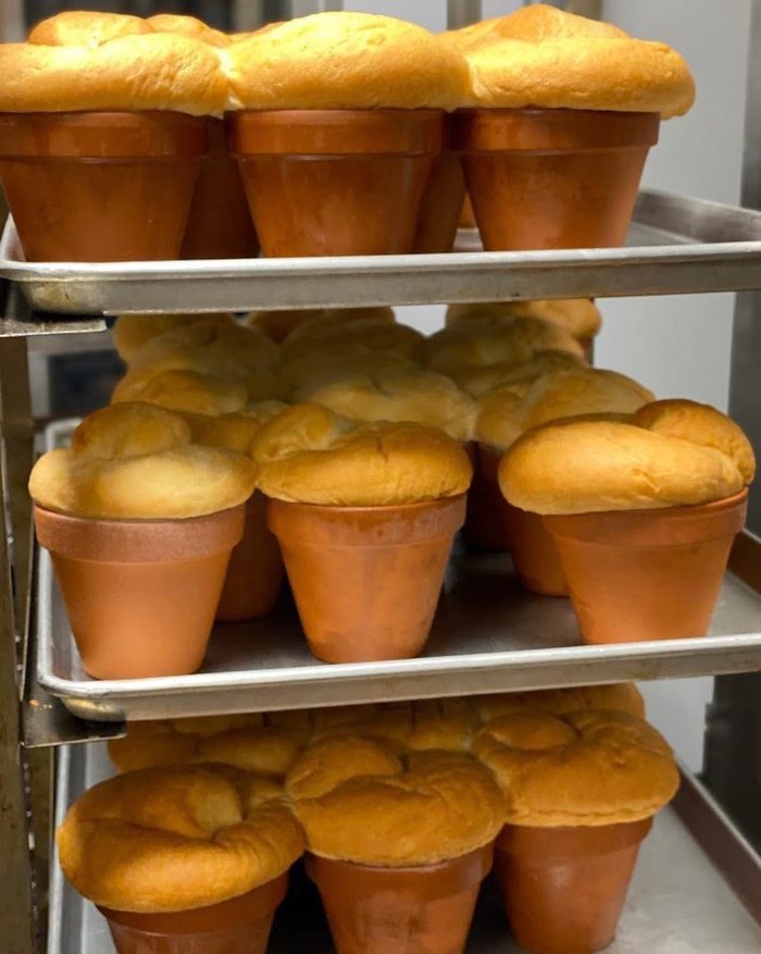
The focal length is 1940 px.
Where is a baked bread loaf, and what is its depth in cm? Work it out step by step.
Location: (176, 838)
Opposite edges: (59, 851), (298, 825)
Span in the image = √((298 - 59)² + (851 - 825)²) = 240 px
True span ≈ 14.0 cm
Distance from the camera = focal length · true span / span in the image = 1940 · 14.0 / 240 = 113.2 cm
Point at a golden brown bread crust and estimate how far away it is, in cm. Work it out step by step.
Location: (627, 462)
Opposite edges: (499, 475), (749, 449)
Span in the image = √((749 - 499)² + (475 - 449)²) = 251 px
True span ≈ 14.1 cm
Distance from the camera = focal length · true span / span in the image = 1940 · 14.1 / 251 = 109.0 cm
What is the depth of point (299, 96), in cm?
102.8
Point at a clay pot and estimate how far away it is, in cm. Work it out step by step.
Location: (335, 176)
Opposite edges: (244, 181), (428, 174)
Span in the image = √((428 - 244)² + (181 - 174)²) = 184 px
True span ≈ 10.1 cm
Distance from the camera = focal length · true span / span in the image = 1940 · 10.1 / 184 = 106.5 cm
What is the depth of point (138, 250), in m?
1.066
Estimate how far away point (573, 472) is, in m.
1.079
